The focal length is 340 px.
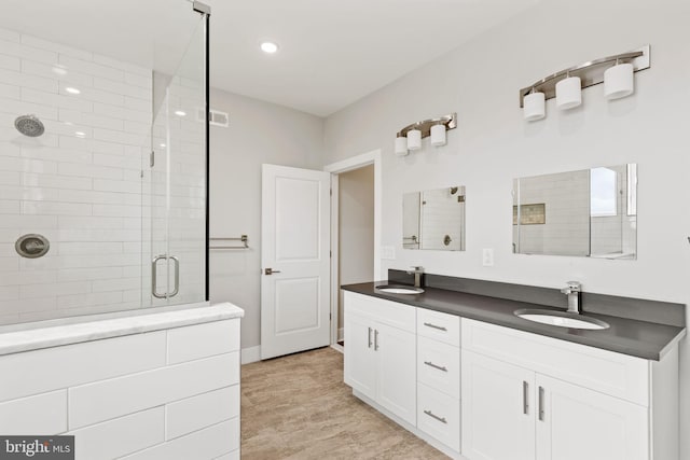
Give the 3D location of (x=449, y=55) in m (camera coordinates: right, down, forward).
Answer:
(0.78, -1.32, 2.56)

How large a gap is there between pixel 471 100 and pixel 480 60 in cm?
26

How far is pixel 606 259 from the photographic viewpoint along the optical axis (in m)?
1.73

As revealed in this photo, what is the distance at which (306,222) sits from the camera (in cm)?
366

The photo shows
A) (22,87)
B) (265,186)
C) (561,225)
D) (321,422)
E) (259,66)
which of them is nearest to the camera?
(22,87)

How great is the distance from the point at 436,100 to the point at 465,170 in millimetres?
647

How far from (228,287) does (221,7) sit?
229cm

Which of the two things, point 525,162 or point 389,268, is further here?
point 389,268

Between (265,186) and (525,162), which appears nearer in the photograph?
(525,162)

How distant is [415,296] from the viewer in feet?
7.40

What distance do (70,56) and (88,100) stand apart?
0.60ft

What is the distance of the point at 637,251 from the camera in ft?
5.32

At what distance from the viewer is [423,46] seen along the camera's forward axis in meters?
2.50

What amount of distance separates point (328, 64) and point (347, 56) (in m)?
0.19

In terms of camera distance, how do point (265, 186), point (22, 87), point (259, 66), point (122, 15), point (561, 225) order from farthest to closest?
point (265, 186) → point (259, 66) → point (561, 225) → point (122, 15) → point (22, 87)

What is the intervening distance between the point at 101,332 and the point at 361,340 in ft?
5.75

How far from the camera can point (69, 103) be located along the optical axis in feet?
4.45

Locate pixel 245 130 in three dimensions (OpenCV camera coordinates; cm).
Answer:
(-100, -100, 341)

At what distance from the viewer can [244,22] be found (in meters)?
2.21

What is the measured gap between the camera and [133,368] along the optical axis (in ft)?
3.61

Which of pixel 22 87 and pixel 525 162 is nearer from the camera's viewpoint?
pixel 22 87

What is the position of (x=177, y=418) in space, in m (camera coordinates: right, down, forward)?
(-0.58, 0.65, 1.18)

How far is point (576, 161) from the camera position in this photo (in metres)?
1.85
